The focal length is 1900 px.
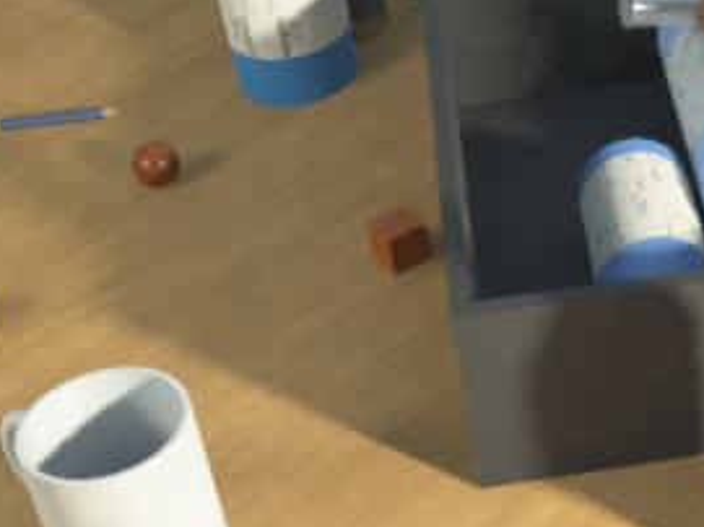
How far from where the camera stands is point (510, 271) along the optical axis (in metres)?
1.188

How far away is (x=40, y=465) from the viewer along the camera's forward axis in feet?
3.336

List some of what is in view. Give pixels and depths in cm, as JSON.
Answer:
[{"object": "cube", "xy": [398, 240], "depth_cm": 119.5}]

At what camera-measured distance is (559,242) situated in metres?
1.203

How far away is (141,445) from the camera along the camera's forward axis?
1052mm

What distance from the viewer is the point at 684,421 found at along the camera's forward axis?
1.015m

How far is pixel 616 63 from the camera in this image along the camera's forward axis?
1.331m
